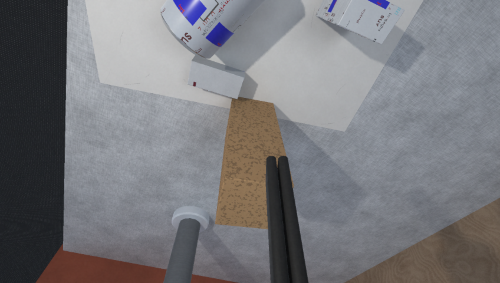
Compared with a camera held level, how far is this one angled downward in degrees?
approximately 54 degrees
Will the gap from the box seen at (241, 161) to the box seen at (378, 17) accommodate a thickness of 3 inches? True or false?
true
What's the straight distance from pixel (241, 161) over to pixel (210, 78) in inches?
approximately 6 inches
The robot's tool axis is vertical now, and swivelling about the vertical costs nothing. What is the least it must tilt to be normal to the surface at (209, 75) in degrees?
approximately 0 degrees
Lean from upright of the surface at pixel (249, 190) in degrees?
approximately 90 degrees
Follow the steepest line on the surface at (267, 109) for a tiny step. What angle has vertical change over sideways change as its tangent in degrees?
approximately 90 degrees
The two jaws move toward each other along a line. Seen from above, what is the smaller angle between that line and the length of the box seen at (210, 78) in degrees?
approximately 20 degrees
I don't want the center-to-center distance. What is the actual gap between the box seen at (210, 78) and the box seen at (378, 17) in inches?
approximately 5 inches
